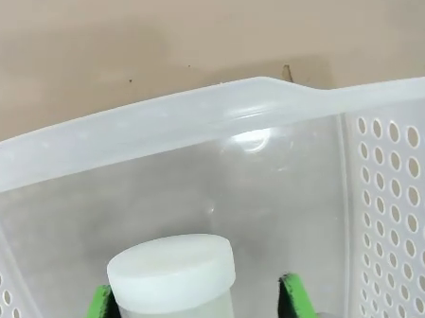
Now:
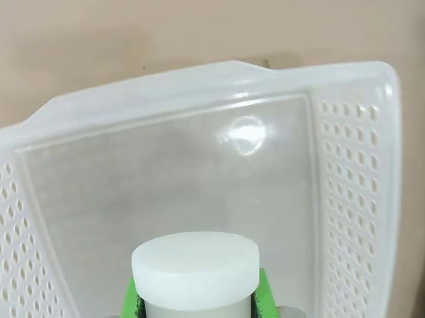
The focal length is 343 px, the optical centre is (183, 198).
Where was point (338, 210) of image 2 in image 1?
[376, 250]
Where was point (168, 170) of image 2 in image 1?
[168, 210]
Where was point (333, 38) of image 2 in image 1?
[366, 37]
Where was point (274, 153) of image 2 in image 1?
[300, 183]
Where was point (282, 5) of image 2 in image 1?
out of view
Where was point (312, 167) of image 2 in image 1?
[344, 198]
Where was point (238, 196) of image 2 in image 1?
[255, 237]
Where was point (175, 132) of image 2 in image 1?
[176, 162]
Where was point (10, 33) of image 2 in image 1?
out of view
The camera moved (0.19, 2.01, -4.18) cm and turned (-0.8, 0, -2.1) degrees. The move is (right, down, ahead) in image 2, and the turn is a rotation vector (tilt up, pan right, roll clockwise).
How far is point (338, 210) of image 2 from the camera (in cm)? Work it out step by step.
Same point in image 1: (376, 250)
Lens distortion: too large to triangulate
Depth ≈ 19.6 cm
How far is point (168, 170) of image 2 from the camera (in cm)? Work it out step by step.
Same point in image 1: (168, 210)
Lens distortion: small
Without the rotation = (168, 210) rotated by (0.8, 0, 2.1) degrees = (168, 205)
Shift in y = 205 − 170 = 35 px
Pixels from centre = 205 − 198 = 7 px
Depth = (focal length × move down − pixels from centre × move ahead) / shift = (343 × 2.01 − 7 × (-4.18)) / 35 = (689.43 − (-29.26)) / 35 = 718.69 / 35 = 20.5 cm
